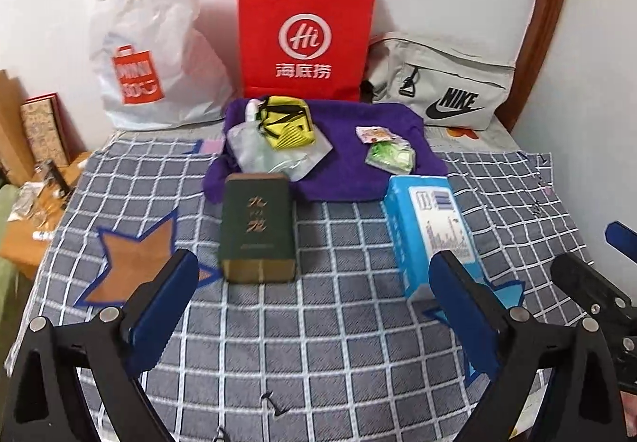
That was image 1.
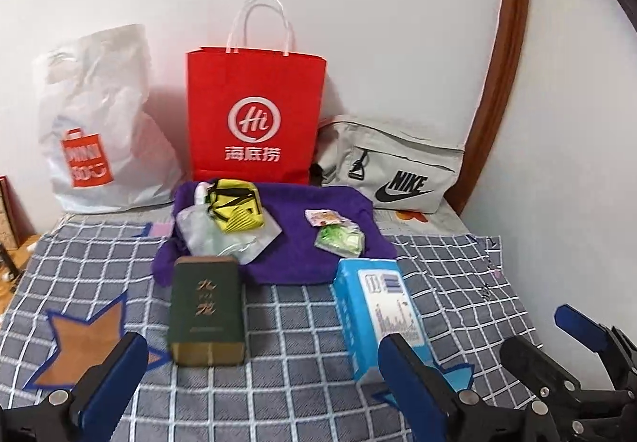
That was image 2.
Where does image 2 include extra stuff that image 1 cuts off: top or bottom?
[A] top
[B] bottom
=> A
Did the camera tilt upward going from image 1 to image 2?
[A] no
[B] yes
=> B
